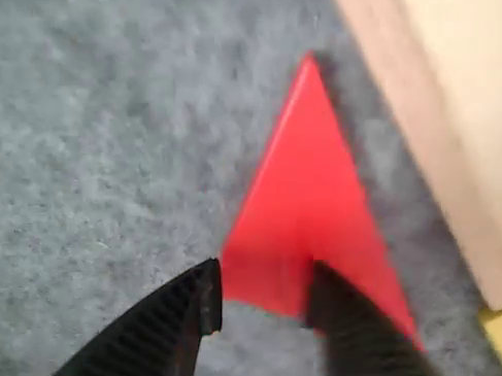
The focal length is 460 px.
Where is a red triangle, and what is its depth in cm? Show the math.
Pixel: (305, 212)
Edges: (223, 247), (365, 194)
Size in the image = √((365 - 223)² + (247 - 194)²) = 152 px
Real size ≈ 4.1 cm
Distance = focal length · real size / size in the image = 460 · 4.1 / 152 = 12.4 cm
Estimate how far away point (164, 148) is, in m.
0.120
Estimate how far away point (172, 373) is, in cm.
8.9
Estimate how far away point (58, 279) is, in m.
0.140
